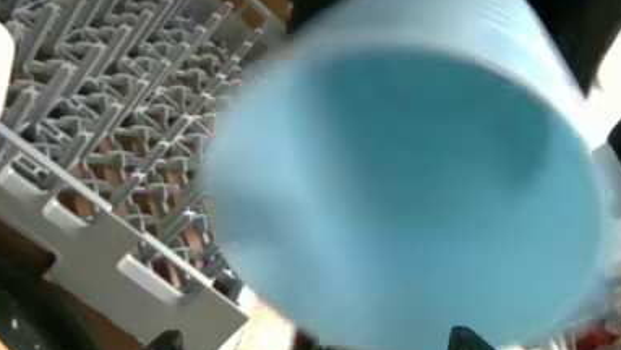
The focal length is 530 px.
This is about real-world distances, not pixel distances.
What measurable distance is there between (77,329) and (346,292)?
381mm

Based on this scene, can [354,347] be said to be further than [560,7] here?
No

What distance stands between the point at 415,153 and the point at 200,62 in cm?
66.6

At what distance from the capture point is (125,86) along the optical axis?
0.61m

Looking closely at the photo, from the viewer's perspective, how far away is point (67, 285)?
0.44 m

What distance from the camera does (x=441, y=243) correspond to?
106 millimetres

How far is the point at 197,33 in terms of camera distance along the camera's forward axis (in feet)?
2.14

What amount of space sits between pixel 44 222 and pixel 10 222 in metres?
0.04

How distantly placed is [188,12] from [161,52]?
114 millimetres

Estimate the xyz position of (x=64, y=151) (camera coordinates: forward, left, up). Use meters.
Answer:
(0.503, 0.234, 0.022)

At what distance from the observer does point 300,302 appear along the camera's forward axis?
0.10 m

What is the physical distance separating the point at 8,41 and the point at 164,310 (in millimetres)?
248

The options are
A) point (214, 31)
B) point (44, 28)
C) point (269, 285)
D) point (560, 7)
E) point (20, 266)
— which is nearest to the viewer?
point (269, 285)

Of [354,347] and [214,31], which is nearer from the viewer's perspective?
[354,347]

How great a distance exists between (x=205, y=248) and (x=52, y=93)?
0.21m

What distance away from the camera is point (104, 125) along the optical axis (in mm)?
536

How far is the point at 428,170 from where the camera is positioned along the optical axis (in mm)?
111

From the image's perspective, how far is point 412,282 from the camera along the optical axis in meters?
0.10

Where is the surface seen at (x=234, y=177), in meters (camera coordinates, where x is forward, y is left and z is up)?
(0.081, 0.012, 0.000)

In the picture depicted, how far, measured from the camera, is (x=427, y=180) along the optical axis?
11.0cm

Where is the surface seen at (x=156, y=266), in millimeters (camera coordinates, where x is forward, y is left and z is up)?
(435, 126, -75)

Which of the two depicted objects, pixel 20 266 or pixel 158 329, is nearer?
pixel 20 266

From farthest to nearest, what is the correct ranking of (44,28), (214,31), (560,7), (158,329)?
(214,31), (44,28), (158,329), (560,7)
